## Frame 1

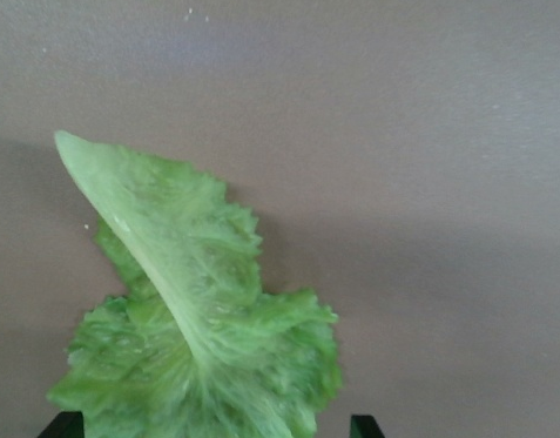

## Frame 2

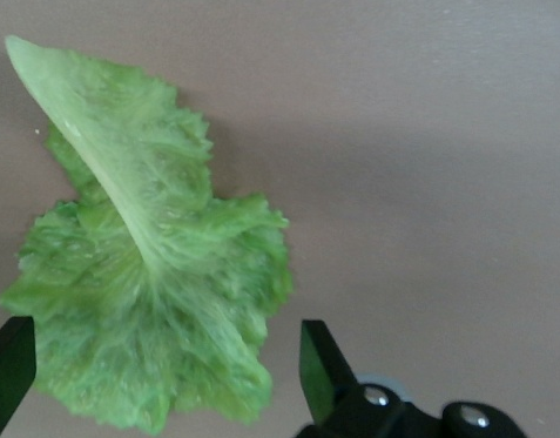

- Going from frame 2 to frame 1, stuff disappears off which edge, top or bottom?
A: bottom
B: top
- A
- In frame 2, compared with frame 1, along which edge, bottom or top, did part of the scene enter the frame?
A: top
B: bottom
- B
